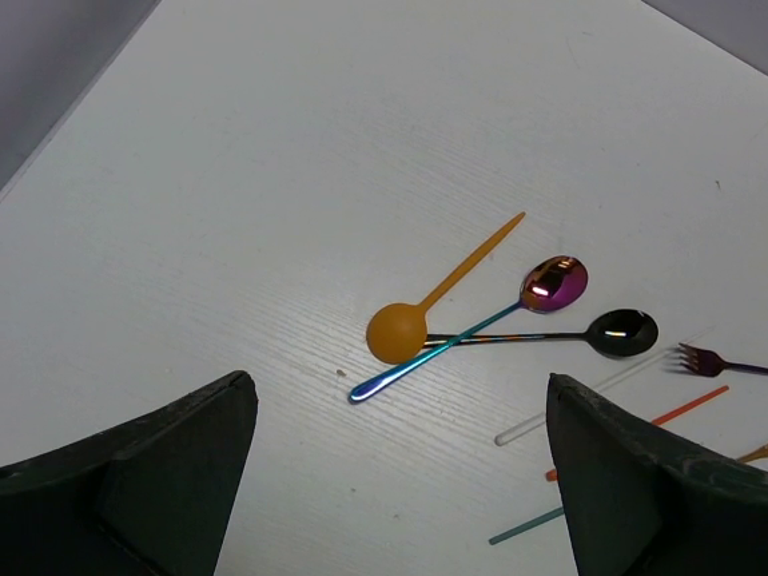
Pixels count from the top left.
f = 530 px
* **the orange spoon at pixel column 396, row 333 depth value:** 14.7 inches
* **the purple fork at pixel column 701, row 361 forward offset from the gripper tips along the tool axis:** 7.0 inches
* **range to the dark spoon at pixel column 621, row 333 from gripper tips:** 12.2 inches
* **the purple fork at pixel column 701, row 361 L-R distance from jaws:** 9.7 inches right
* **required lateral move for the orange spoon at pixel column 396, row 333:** Left
